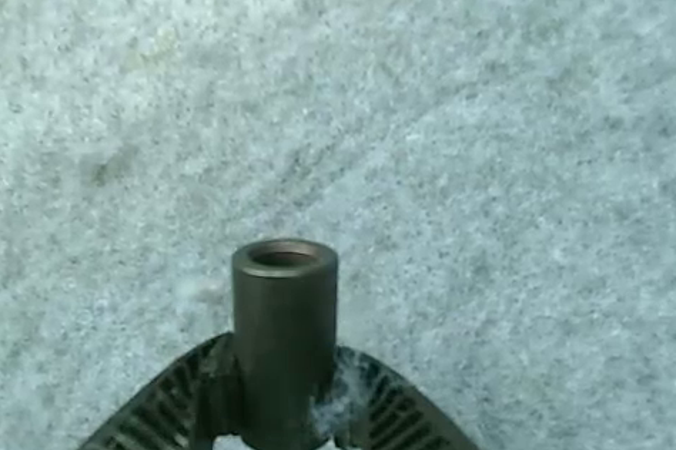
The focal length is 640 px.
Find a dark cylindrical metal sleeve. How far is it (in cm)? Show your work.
Position in the image: (284, 278)
Edges: (234, 347), (334, 347)
Span in the image = 334 - 234 = 100 px
True span ≈ 1.7 cm
Distance = focal length · true span / span in the image = 640 · 1.7 / 100 = 10.9 cm
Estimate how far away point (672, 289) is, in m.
0.14
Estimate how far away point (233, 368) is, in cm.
11.1
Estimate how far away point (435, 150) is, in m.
0.16
